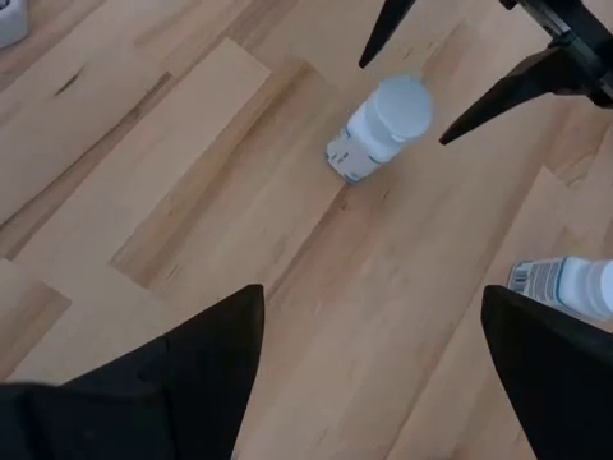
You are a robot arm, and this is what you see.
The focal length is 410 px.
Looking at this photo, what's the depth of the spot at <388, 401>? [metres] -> 0.297 m.
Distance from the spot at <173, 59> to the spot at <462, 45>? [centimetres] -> 24.6 cm.
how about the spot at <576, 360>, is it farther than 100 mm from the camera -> No.
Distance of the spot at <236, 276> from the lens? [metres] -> 0.286 m.
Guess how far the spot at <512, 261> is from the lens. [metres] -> 0.341 m.
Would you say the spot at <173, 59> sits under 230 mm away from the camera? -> No.
